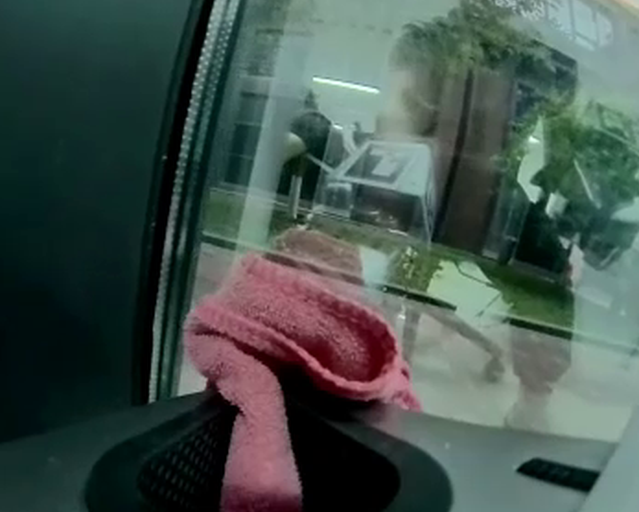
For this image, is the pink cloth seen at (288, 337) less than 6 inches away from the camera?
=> yep
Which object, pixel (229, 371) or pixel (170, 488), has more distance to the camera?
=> pixel (229, 371)
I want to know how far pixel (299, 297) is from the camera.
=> 4.1 inches
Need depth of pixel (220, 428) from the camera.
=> 3.0 inches
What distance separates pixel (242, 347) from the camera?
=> 3.7 inches
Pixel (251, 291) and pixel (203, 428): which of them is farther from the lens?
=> pixel (251, 291)
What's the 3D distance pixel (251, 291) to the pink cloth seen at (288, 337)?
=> 0.9 inches
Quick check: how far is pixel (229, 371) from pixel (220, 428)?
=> 0.8 inches
